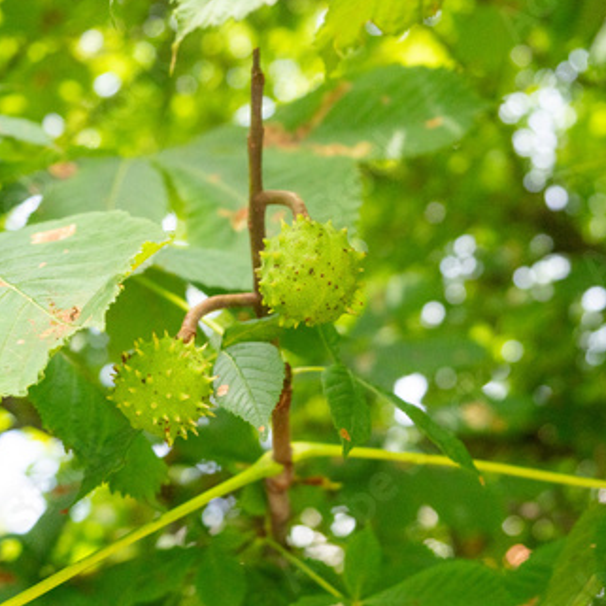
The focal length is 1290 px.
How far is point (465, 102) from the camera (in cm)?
70.3
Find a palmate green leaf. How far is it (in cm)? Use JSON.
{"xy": [17, 297], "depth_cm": 52.6}
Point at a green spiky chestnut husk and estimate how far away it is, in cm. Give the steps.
Location: (310, 272)
Edges: (310, 219), (310, 325)
Size in pixels = 325 - 219 = 106 px
Actual size ≈ 4.4 cm
Depth = focal length · actual size / size in pixels = 1290 · 4.4 / 106 = 53.5 cm
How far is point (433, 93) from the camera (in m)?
0.712
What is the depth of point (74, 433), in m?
0.592
